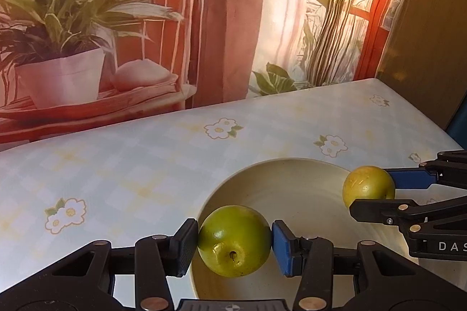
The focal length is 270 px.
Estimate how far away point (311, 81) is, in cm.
56.9
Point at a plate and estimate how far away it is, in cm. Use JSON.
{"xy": [297, 191], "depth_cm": 25.6}
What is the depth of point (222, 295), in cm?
17.4
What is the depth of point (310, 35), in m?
0.48
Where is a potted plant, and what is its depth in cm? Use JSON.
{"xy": [54, 34], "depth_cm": 27.4}
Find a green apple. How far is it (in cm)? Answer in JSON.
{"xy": [235, 240], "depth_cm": 13.9}
